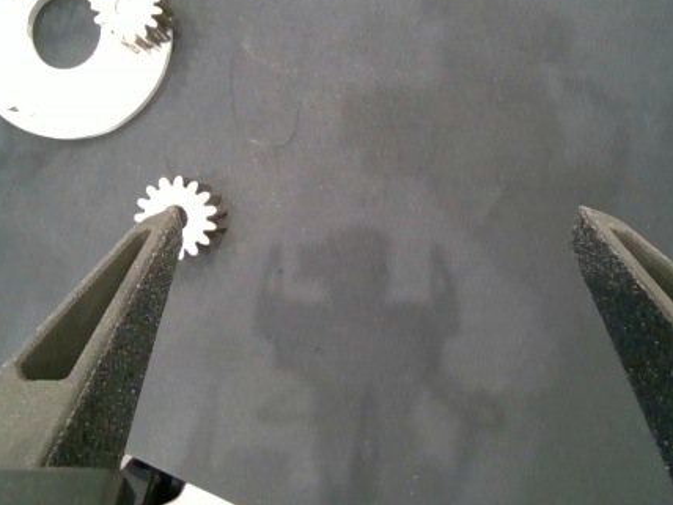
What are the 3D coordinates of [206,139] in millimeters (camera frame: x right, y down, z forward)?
(-85, -74, 334)

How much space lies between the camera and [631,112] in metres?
0.326

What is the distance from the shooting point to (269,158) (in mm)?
333

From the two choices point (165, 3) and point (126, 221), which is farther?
point (126, 221)

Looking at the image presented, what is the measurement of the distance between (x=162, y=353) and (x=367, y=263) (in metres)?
0.150

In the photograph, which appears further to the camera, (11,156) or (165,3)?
(11,156)

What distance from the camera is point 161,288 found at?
0.377 ft

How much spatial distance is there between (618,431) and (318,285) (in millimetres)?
220

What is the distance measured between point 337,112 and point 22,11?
213 millimetres

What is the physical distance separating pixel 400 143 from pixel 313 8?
0.104m

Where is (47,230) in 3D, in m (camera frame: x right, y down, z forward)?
(-0.195, -0.015, 0.340)

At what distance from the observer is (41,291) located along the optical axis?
1.123 feet

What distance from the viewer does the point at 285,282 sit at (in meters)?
0.338

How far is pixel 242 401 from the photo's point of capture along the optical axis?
0.343 metres

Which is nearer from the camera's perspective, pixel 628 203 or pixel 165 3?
pixel 165 3

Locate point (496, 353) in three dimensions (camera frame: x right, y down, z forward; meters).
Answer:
(0.105, 0.066, 0.337)

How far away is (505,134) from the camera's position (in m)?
0.329

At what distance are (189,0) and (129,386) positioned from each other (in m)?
0.306

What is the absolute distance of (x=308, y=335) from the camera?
1.114 ft

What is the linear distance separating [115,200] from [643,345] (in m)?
0.321

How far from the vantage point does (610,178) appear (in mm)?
329
